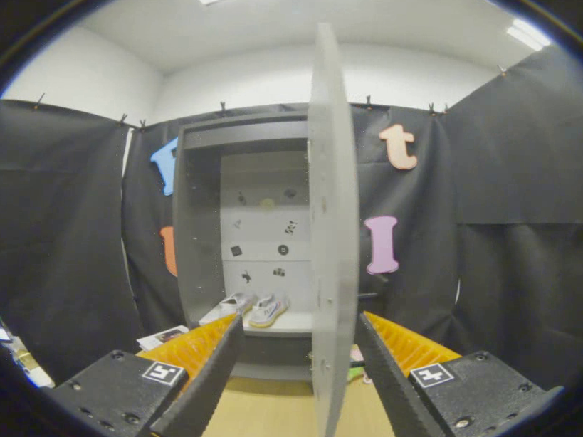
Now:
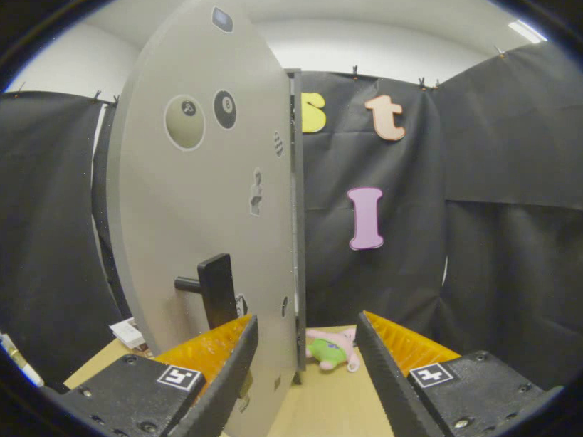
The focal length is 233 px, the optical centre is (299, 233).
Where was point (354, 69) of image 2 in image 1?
[368, 99]
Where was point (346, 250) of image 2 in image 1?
[365, 275]
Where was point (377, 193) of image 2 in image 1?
[392, 220]
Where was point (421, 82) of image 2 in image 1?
[431, 107]
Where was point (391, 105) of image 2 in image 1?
[403, 134]
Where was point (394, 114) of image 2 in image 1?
[407, 143]
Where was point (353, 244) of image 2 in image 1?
[370, 269]
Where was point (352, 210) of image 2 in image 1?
[369, 237]
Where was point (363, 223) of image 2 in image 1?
[379, 249]
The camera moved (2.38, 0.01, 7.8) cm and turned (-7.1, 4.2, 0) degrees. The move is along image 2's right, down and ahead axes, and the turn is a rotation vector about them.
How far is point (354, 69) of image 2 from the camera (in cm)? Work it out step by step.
In image 1: (368, 99)
Lens distortion: too large to triangulate
Depth ≈ 86.6 cm
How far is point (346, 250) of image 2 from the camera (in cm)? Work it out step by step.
In image 1: (365, 275)
Lens distortion: too large to triangulate
Depth ≈ 98.4 cm
